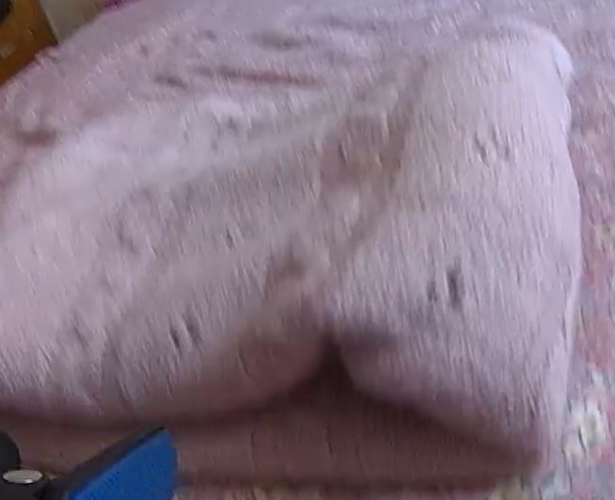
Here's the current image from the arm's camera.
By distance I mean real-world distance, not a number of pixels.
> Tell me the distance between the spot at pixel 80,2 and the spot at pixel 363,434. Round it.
300 cm
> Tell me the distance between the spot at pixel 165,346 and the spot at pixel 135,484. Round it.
10 cm
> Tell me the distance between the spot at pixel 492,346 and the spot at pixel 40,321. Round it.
16 cm
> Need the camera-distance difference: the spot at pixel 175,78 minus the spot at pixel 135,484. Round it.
60 cm
